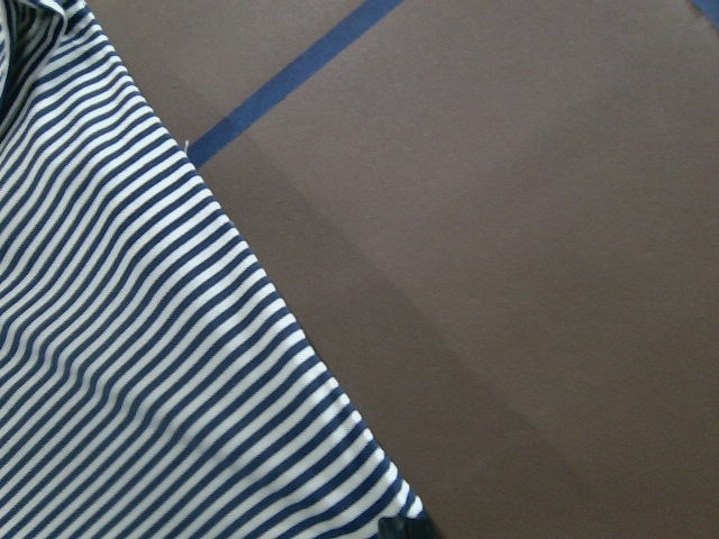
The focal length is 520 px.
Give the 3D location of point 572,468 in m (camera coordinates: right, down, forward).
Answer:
(0.071, 0.068, 0.174)

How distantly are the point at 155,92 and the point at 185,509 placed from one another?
164mm

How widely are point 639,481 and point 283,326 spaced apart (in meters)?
0.13

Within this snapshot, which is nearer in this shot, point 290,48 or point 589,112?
point 589,112

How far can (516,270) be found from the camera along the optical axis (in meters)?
0.18

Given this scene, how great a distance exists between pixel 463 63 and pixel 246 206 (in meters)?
0.10

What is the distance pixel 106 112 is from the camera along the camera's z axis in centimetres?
20.5

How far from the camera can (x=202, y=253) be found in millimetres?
189

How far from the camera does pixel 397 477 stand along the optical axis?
0.17m

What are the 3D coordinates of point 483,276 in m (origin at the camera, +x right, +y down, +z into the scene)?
(0.044, 0.003, 0.185)

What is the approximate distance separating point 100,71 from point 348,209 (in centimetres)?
11.5

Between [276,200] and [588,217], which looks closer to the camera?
[588,217]

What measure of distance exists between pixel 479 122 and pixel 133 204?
13.1 cm

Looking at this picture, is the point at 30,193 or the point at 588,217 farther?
the point at 30,193

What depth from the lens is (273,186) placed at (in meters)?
0.20

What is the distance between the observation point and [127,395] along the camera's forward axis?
0.619 feet

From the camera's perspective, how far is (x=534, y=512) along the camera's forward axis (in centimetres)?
17.5

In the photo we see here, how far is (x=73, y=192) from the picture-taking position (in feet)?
0.66

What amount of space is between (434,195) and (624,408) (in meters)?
0.10

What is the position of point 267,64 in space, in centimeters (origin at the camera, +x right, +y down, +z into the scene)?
(-3.7, -8.2, 20.9)

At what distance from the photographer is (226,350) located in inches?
7.15
